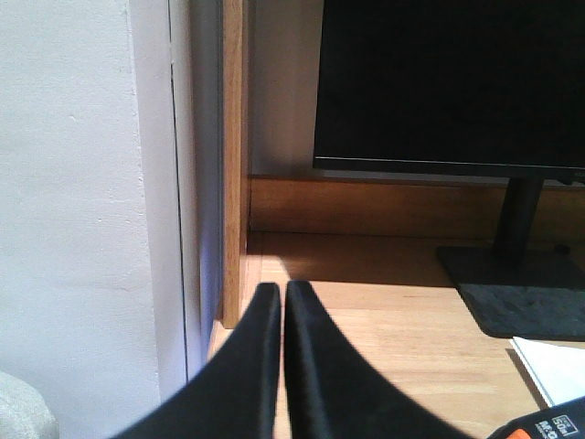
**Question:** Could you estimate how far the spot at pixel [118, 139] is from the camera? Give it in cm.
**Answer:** 34.7

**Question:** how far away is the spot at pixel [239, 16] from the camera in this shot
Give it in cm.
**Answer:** 33.8

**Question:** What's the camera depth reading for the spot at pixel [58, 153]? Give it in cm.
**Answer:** 35.0

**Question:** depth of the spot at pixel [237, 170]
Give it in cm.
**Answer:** 38.7

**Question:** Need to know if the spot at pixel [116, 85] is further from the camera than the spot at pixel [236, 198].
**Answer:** no

